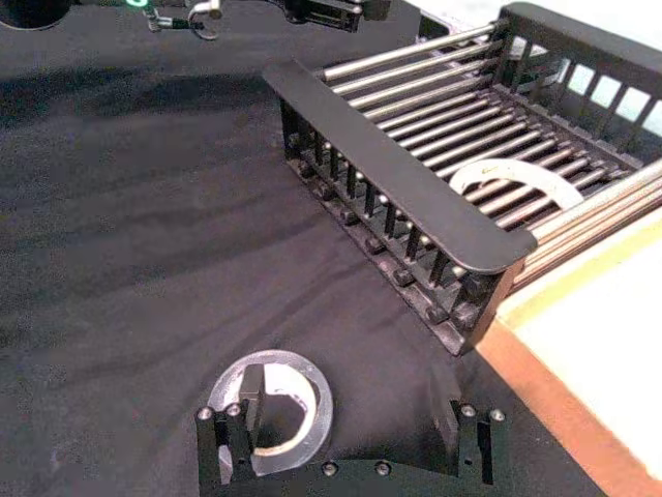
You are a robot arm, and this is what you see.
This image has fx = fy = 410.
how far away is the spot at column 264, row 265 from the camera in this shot 28 cm or so.
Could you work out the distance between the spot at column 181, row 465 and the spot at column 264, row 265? That's roughly 13 cm.
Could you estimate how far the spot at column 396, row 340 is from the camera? Somewhere near 24 cm.
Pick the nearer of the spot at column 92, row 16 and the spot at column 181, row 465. It's the spot at column 181, row 465.
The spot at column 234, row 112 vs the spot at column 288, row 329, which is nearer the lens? The nearer one is the spot at column 288, row 329.
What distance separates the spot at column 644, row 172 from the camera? About 22 cm.
